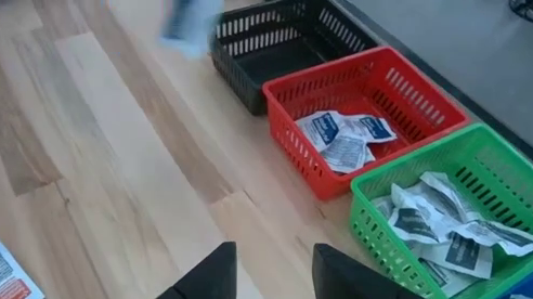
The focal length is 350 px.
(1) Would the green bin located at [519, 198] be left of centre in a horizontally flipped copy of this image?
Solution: yes
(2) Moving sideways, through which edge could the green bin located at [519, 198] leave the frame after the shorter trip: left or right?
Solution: right
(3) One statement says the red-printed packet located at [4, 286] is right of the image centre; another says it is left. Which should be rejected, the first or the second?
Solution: the first
